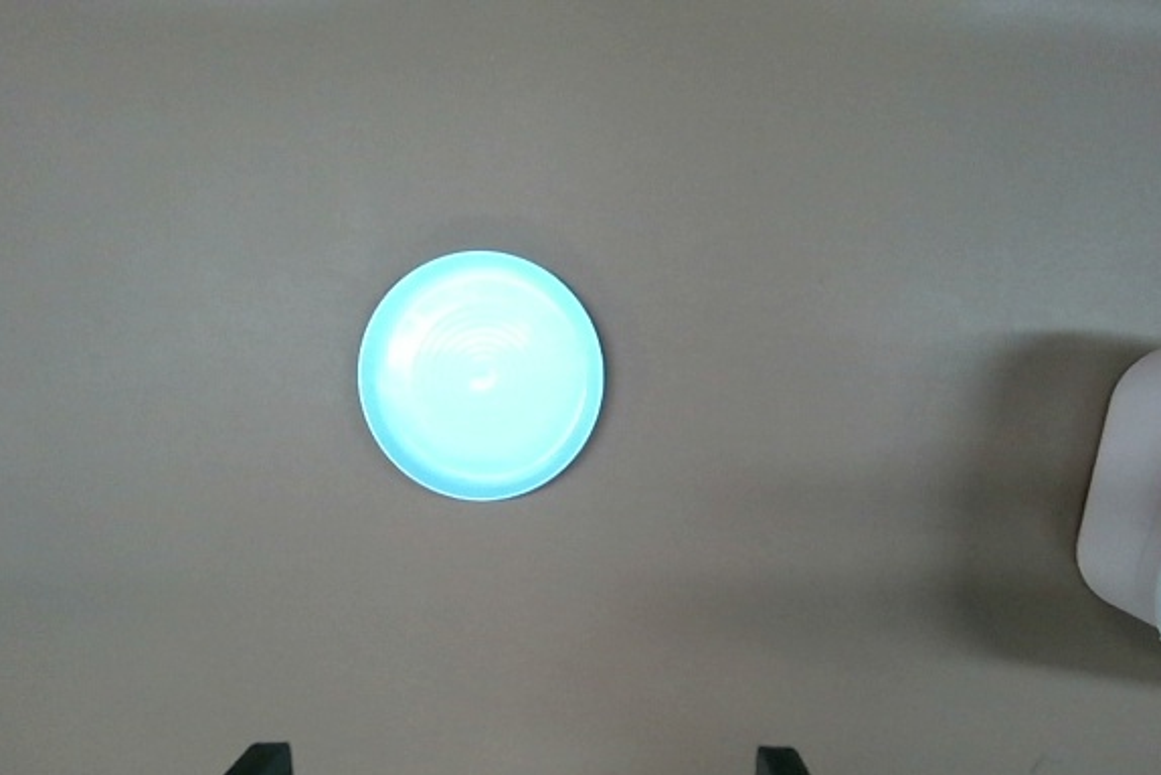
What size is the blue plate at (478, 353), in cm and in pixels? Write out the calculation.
Physical size: about 18.5 cm
Edge pixels: (481, 251), (481, 498)
Size in the image = 498 - 251 = 247 px
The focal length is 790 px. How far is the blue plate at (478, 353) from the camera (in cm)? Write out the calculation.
Distance = focal length * physical size / size in the image = 790 * 18.5 / 247 = 59.2 cm
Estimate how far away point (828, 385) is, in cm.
59.4
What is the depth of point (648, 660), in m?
0.63
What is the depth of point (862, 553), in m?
0.61
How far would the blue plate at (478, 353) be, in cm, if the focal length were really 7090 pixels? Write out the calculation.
Distance = focal length * physical size / size in the image = 7090 * 18.5 / 247 = 531.0 cm
